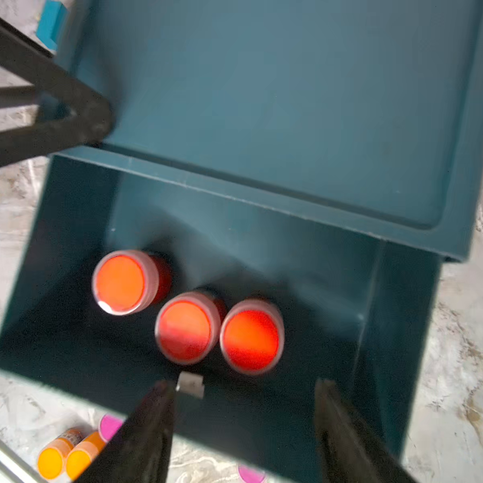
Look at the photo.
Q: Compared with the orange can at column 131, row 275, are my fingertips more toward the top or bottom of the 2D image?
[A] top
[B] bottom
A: B
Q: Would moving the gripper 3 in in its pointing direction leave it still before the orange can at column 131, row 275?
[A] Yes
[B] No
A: B
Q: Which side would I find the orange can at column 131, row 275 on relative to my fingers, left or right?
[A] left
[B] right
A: A
